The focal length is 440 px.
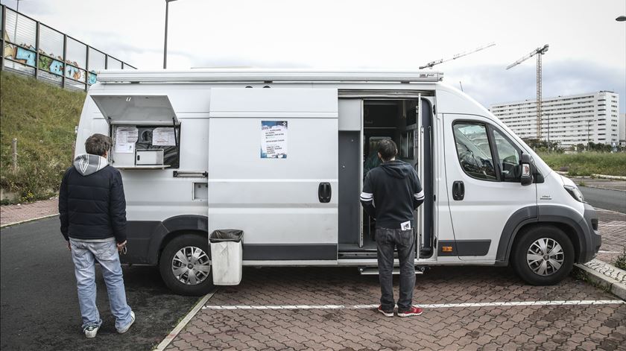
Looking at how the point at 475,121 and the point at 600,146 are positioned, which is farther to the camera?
the point at 600,146

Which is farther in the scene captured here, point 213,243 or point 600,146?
point 600,146

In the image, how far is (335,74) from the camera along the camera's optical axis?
18.0 ft

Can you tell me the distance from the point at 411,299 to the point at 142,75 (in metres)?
4.22

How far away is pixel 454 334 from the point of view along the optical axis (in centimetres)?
436

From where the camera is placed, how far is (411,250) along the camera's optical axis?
481 cm

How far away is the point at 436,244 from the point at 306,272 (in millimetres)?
1998

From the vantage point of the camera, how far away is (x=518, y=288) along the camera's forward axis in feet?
18.6

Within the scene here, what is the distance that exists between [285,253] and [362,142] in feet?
5.89

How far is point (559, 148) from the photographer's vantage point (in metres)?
48.4

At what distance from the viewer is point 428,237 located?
5.80 metres

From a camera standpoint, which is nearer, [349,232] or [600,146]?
[349,232]

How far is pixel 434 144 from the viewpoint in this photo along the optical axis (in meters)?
5.63

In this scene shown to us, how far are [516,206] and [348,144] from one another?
2.36 meters

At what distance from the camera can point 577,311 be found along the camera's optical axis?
4.90 m

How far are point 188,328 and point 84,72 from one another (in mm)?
17754

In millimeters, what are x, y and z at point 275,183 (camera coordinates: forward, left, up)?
(5301, 456, -99)

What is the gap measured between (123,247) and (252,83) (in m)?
2.45

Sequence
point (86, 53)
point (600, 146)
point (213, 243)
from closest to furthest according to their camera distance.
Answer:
point (213, 243) → point (86, 53) → point (600, 146)

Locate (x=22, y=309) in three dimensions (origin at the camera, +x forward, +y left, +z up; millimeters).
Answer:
(4824, 3204, -1481)

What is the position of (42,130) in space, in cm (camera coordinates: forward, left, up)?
(459, 284, 48)

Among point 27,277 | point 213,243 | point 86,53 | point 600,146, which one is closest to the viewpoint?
point 213,243

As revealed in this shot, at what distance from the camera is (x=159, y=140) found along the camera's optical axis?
17.8ft
